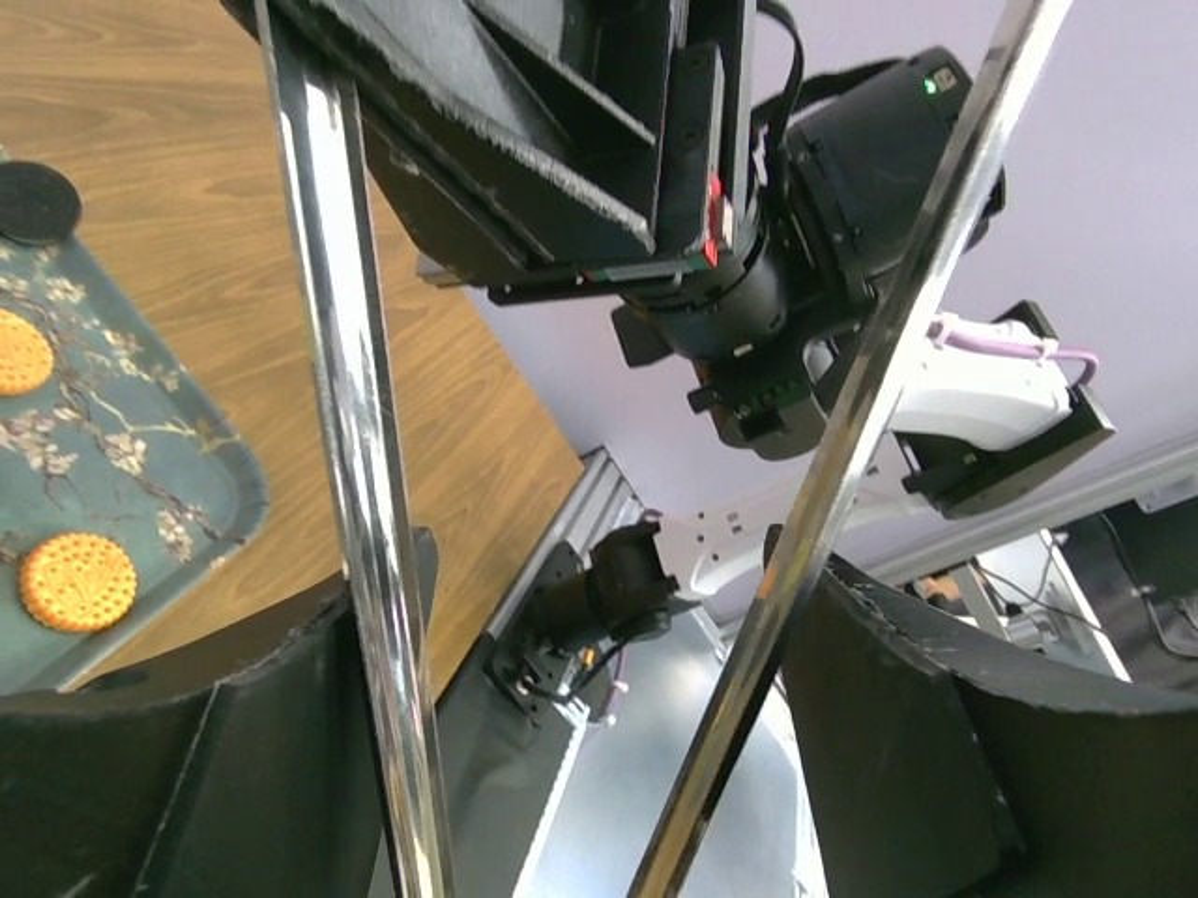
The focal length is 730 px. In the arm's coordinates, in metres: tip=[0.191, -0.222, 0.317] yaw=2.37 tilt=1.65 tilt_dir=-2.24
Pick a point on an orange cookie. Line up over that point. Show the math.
Orange cookie: at (77, 579)
Going straight down, the gripper lands: left of the image
Gap right in the image: about -0.026 m (as if seen from straight overhead; perspective puts the point's pixel right of the landing spot)
Gap up in the image: about 0.116 m
Image right, in the arm's axes = (cos(yaw), sin(yaw)) = (cos(2.37), sin(2.37)) = (-0.717, 0.697)
Image up, in the arm's axes = (-sin(yaw), cos(yaw)) = (-0.697, -0.717)
Move = gap right * image right + gap up * image up = -0.026 * (-0.717, 0.697) + 0.116 * (-0.697, -0.717) = (-0.062, -0.101) m
New position = tip + move = (0.191, -0.222) + (-0.062, -0.101) = (0.129, -0.323) m
Distance to move = sqrt((-0.062)^2 + (-0.101)^2) = 0.119 m
Lined up before the move (within 0.02 m)? 0.119 >= 0.02, so no
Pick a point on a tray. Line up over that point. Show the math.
Tray: at (118, 449)
Going straight down, the gripper lands: left of the image
Gap right in the image: about -0.042 m (as if seen from straight overhead; perspective puts the point's pixel right of the landing spot)
Gap up in the image: about 0.200 m
Image right, in the arm's axes = (cos(yaw), sin(yaw)) = (cos(2.37), sin(2.37)) = (-0.717, 0.697)
Image up, in the arm's axes = (-sin(yaw), cos(yaw)) = (-0.697, -0.717)
Move = gap right * image right + gap up * image up = -0.042 * (-0.717, 0.697) + 0.200 * (-0.697, -0.717) = (-0.109, -0.173) m
New position = tip + move = (0.191, -0.222) + (-0.109, -0.173) = (0.082, -0.395) m
Distance to move = sqrt((-0.109)^2 + (-0.173)^2) = 0.204 m
Lined up before the move (within 0.02 m)? 0.204 >= 0.02, so no
